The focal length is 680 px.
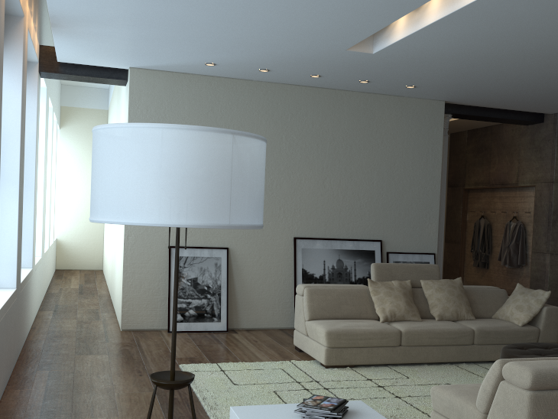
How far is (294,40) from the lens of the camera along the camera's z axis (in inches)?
246

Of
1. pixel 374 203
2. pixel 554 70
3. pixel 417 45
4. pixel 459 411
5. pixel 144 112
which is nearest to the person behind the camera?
pixel 459 411

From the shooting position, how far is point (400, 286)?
6.94 meters

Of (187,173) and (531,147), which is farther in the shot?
(531,147)

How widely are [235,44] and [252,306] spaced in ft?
10.6

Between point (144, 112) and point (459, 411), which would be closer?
point (459, 411)

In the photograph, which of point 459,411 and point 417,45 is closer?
point 459,411

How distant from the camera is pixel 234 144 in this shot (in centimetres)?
255

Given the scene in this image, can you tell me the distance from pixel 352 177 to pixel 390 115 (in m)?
0.95

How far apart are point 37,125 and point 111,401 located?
3.99 metres

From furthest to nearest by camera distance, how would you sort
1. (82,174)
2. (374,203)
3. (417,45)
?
(82,174) > (374,203) > (417,45)

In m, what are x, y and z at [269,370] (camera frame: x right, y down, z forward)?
(-0.09, 1.44, 6.01)

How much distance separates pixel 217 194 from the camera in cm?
251

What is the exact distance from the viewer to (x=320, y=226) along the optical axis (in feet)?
27.7

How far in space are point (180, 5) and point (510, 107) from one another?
17.9ft

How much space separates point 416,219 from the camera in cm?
881

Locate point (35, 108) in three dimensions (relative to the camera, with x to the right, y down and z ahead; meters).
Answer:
(-2.73, -1.13, 7.80)

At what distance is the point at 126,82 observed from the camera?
824cm

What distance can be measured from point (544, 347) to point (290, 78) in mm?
4117

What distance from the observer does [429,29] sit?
18.5 feet

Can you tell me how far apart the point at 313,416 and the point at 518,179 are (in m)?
7.25

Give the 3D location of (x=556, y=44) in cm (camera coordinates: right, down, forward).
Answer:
(242, -143, 588)

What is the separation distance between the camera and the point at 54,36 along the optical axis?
657cm
